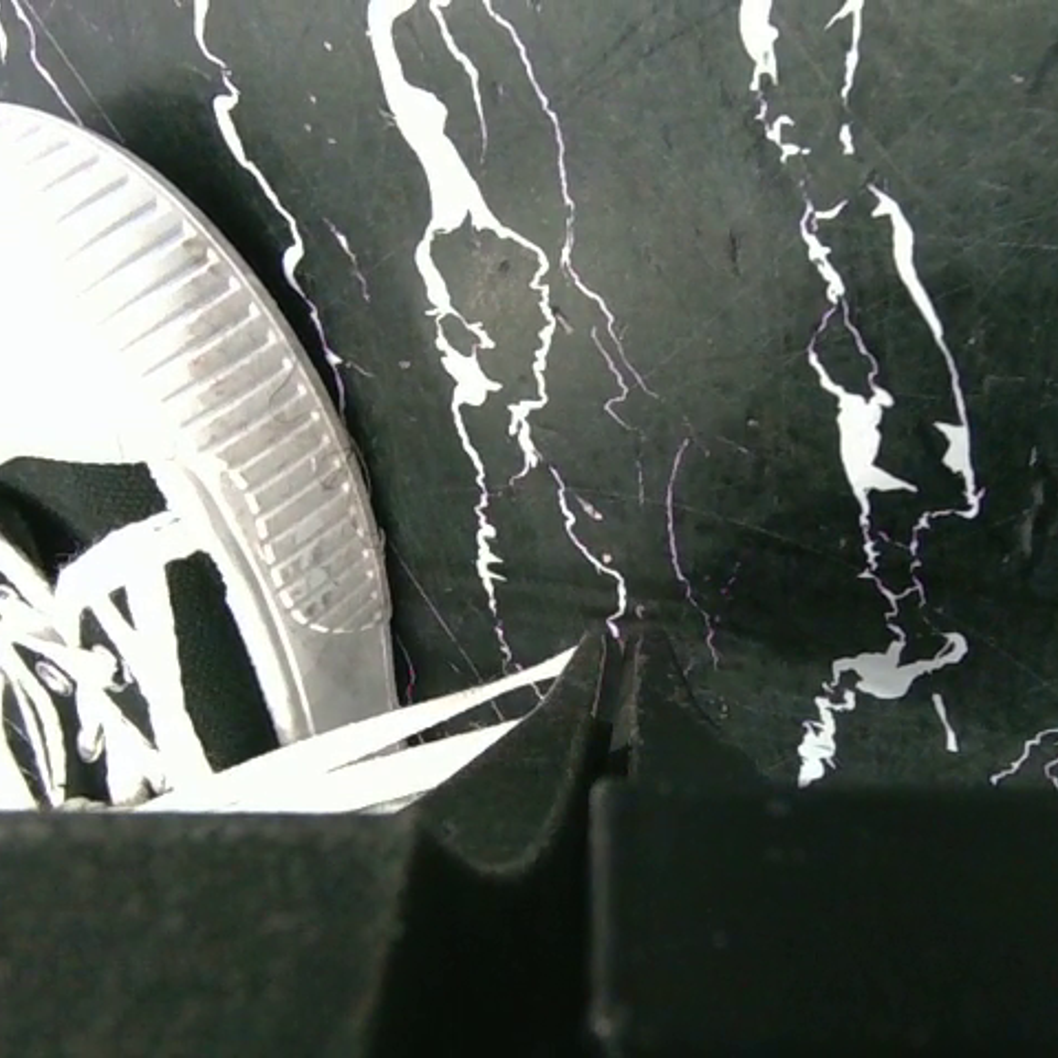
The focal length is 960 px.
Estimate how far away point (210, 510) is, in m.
0.149
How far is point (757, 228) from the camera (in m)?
0.120
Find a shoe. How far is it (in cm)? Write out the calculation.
Pixel: (104, 419)
Edges: (13, 106), (201, 777)
Size in the image = √((201 − 13)² + (777 − 106)²) = 697 px
Real size ≈ 10.8 cm
Distance = focal length × real size ÷ size in the image = 960 × 10.8 ÷ 697 = 14.9 cm
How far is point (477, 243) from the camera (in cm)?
14.0
